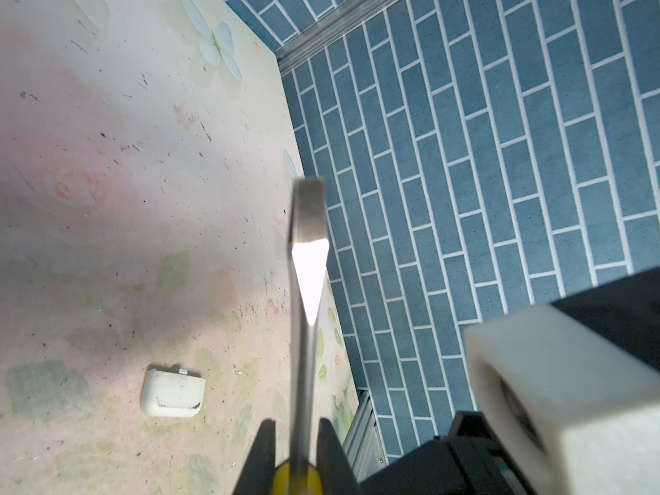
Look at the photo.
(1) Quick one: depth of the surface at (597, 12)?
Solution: 49.0 centimetres
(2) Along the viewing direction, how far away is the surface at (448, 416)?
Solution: 58.7 centimetres
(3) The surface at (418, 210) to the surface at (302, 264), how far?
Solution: 55.8 centimetres
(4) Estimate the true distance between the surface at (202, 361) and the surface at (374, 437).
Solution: 51.6 centimetres
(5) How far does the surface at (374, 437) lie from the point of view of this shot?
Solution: 60.6 centimetres
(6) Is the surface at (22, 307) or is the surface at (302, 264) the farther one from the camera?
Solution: the surface at (22, 307)
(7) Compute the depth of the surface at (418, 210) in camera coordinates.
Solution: 58.6 centimetres
